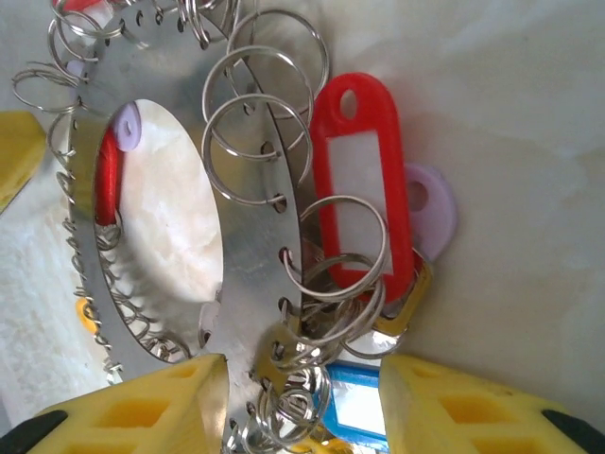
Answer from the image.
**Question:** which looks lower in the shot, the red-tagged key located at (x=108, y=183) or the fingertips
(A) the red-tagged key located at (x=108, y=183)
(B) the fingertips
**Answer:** (B)

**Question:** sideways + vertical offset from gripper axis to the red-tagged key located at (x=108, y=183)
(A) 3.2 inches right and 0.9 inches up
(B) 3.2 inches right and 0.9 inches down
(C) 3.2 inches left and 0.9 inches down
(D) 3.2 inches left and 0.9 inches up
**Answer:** (D)

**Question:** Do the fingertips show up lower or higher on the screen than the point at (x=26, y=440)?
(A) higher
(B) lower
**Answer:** (A)

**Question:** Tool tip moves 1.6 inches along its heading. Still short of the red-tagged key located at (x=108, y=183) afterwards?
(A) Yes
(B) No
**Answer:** (A)

